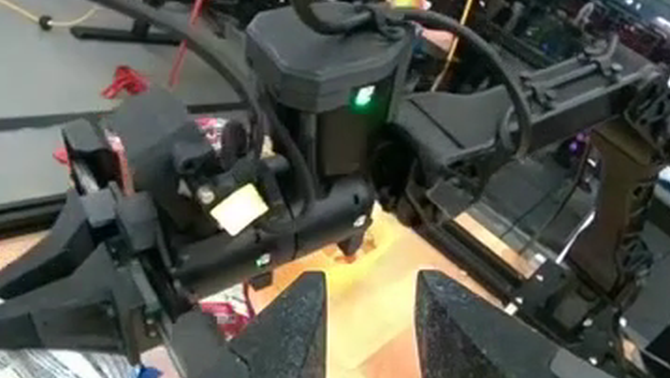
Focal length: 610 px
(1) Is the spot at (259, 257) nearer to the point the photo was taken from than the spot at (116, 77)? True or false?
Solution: true
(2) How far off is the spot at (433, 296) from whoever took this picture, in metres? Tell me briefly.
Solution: The spot at (433, 296) is at a depth of 0.094 meters.
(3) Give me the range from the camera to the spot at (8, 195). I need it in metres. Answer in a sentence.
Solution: As far as I can tell, the spot at (8, 195) is 1.661 meters from the camera.
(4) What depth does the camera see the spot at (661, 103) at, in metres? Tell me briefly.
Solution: The depth at the spot at (661, 103) is 0.459 meters.
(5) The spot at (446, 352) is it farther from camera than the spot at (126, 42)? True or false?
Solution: false
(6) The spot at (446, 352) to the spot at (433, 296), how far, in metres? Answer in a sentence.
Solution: The distance from the spot at (446, 352) to the spot at (433, 296) is 0.010 meters.
